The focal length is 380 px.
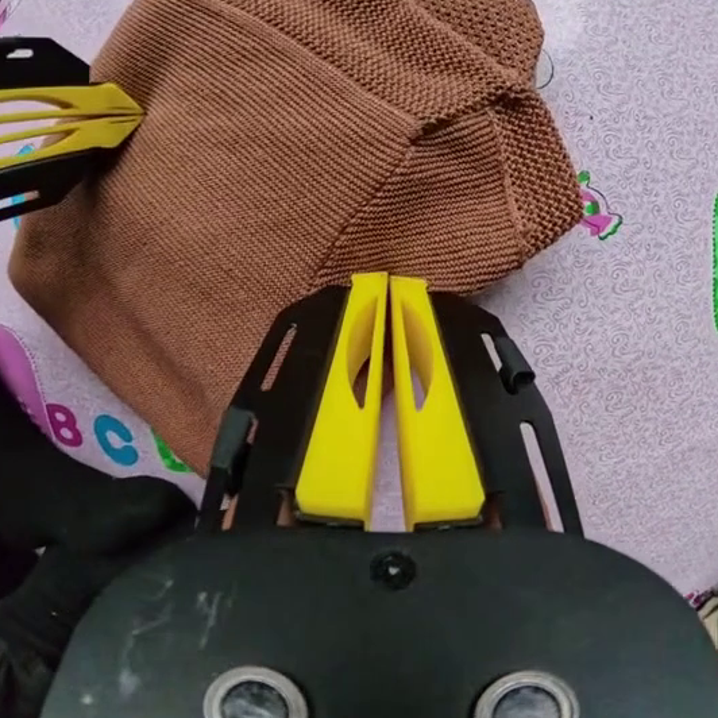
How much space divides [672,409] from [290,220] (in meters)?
0.254

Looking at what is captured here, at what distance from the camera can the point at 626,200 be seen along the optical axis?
0.157 meters

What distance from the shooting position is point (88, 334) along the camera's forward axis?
0.192 metres

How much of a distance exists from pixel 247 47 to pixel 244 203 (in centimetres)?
7.1

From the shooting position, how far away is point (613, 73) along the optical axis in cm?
13.4

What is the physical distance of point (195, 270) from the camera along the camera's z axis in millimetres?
161

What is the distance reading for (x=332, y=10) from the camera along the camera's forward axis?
12.6cm

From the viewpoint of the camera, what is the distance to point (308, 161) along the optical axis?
0.446ft

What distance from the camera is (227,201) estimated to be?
0.487 feet

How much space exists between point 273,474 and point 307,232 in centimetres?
10.7

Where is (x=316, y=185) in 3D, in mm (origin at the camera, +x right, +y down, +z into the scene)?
(-18, -68, 139)

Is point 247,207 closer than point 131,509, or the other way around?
point 247,207

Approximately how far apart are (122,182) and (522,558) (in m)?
0.202

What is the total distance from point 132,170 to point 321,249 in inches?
3.99

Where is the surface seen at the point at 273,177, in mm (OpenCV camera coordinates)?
(-37, -72, 140)

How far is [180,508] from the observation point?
0.223 metres

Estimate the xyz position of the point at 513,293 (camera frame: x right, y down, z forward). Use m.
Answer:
(0.079, -0.032, 0.181)

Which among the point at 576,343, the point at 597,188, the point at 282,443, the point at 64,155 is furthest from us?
the point at 576,343

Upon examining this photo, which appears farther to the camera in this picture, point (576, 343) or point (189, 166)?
point (576, 343)

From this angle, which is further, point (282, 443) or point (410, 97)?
point (410, 97)

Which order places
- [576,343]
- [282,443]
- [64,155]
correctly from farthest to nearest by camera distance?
[576,343]
[64,155]
[282,443]

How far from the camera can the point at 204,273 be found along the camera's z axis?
6.32 inches

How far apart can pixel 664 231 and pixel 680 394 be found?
10.7cm
